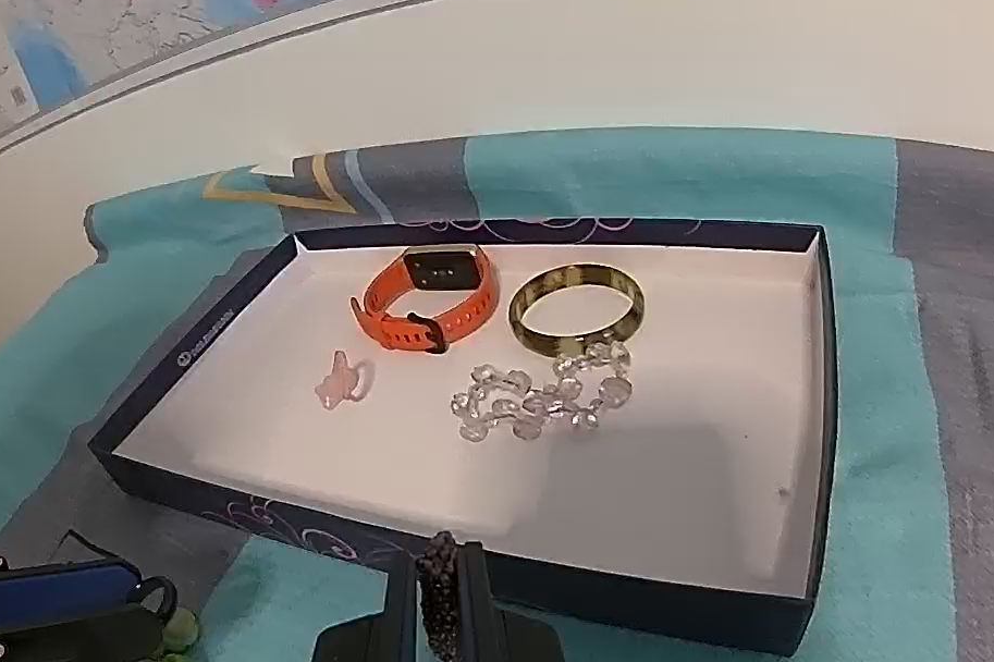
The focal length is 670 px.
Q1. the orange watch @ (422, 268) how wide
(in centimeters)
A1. Around 6.9 centimeters across.

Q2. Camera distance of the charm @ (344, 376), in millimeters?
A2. 307 millimeters or so.

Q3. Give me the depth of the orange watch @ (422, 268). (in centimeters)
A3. 34.1 centimeters.

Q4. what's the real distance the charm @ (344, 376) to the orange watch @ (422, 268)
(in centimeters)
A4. It comes to 7.6 centimeters.

